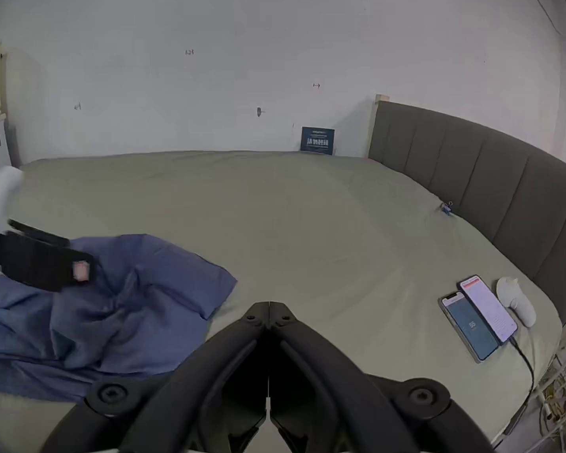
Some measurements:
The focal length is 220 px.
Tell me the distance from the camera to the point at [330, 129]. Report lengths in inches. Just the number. 41.7
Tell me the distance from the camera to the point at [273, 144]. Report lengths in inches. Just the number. 41.6
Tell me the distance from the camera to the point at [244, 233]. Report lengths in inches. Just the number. 17.2
